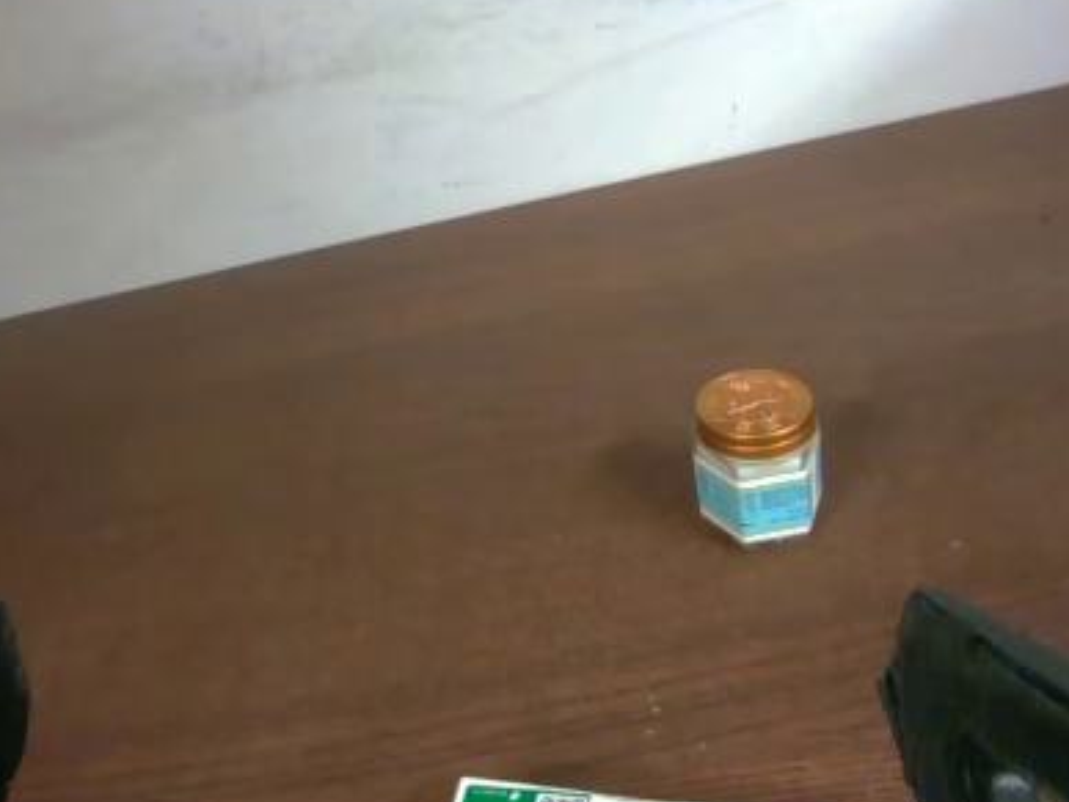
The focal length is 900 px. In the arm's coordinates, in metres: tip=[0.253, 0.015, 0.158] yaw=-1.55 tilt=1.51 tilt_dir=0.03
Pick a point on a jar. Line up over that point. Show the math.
Jar: at (759, 486)
Going straight down, the gripper lands: below the image
Gap right in the image ≈ 0.071 m
Gap up in the image ≈ 0.172 m
Image right, in the arm's axes = (cos(yaw), sin(yaw)) = (cos(-1.55), sin(-1.55)) = (0.021, -1.000)
Image up, in the arm's axes = (-sin(yaw), cos(yaw)) = (1.000, 0.021)
Move = gap right × image right + gap up × image up = 0.071 × (0.021, -1.000) + 0.172 × (1.000, 0.021) = (0.173, -0.067) m
New position = tip + move = (0.253, 0.015) + (0.173, -0.067) = (0.426, -0.052) m
Distance to move = √(0.173² + (-0.067)²) = 0.186 m
Lined up already (within 0.02 m)? 0.186 ≥ 0.02, so no
